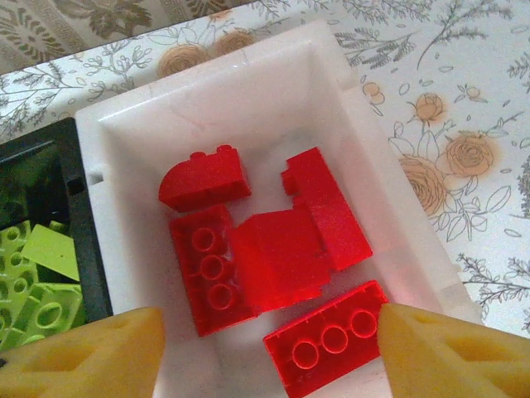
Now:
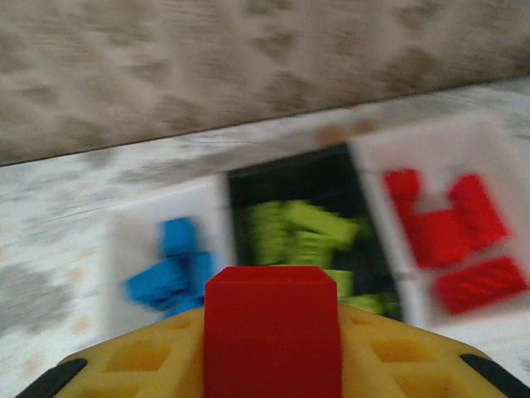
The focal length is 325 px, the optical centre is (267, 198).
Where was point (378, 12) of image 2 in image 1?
out of view
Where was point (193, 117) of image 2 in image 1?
out of view
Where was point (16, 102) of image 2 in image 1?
out of view
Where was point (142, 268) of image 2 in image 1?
out of view
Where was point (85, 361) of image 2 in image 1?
on the gripper
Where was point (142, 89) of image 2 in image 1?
out of view
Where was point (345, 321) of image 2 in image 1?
on the gripper
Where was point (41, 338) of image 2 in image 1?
out of view
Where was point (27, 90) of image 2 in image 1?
out of view
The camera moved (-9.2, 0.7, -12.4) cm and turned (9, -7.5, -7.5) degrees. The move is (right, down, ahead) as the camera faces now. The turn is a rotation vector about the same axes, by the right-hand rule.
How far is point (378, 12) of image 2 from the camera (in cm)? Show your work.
Match in image 1: out of view, so can't triangulate
Depth ~ 30.3 cm
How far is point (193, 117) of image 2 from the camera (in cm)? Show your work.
Match in image 1: out of view, so can't triangulate
Depth ~ 42.2 cm
